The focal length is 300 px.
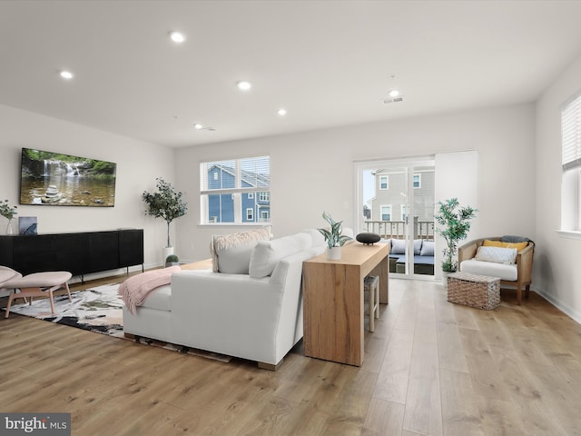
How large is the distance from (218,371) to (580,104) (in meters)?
4.21

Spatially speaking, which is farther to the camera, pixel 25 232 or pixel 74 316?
pixel 25 232

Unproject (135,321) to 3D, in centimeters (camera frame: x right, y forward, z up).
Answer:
(-133, 258, -88)

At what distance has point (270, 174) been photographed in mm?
5992

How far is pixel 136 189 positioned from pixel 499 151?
642cm

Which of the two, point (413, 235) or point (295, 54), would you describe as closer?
point (295, 54)

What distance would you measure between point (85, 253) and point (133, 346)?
2951 mm

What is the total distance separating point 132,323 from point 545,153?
514 cm

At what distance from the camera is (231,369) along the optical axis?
83.6 inches

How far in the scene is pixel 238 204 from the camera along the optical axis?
6531 mm

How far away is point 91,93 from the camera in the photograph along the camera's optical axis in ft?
12.4

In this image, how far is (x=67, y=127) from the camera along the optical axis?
4934mm

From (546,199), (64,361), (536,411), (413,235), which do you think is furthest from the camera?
(413,235)

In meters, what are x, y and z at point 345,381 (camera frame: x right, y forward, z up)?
(0.35, 1.93, -1.05)

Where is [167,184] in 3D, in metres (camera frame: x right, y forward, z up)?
(-2.72, 6.66, 0.73)

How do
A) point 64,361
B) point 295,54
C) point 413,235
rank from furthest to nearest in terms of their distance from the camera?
point 413,235 → point 295,54 → point 64,361

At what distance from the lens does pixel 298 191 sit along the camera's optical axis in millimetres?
5766

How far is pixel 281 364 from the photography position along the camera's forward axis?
2172 millimetres

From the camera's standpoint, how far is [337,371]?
2.06 metres

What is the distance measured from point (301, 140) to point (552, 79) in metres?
3.60

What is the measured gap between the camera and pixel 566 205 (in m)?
3.36

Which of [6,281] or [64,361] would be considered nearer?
[64,361]

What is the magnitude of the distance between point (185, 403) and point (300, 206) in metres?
4.30
